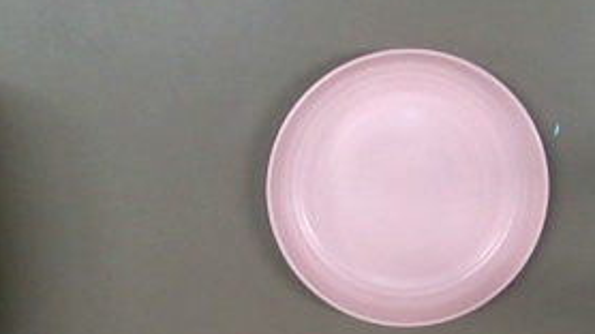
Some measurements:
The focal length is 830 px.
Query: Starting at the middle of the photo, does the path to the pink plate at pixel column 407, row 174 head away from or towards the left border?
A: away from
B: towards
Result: A
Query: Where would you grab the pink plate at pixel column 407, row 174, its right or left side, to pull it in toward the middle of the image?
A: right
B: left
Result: B
